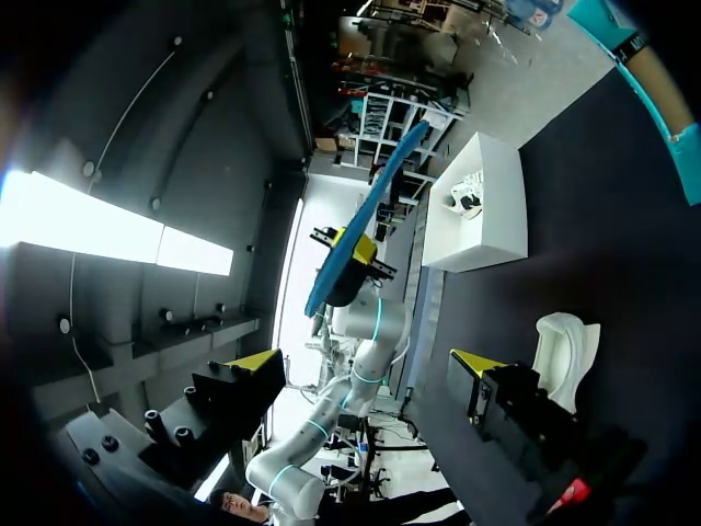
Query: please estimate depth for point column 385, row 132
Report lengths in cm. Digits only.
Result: 366.1
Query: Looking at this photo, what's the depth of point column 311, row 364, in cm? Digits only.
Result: 445.5
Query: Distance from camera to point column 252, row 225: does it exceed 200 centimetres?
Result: yes
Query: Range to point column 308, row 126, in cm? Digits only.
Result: 386.6
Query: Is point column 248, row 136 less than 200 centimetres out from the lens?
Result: no
